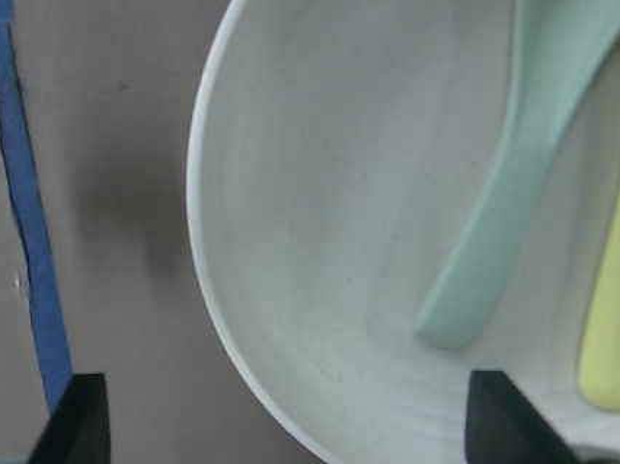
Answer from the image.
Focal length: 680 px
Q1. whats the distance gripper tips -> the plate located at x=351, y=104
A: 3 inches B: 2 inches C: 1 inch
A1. A: 3 inches

